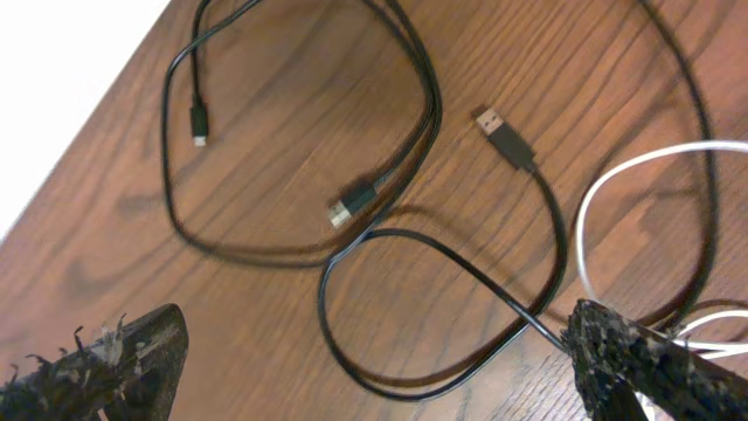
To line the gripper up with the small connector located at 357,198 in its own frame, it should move 1.0 cm to the left and 2.6 cm down.
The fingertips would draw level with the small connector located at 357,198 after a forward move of 15.8 cm.
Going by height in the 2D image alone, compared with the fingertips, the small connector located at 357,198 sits higher.
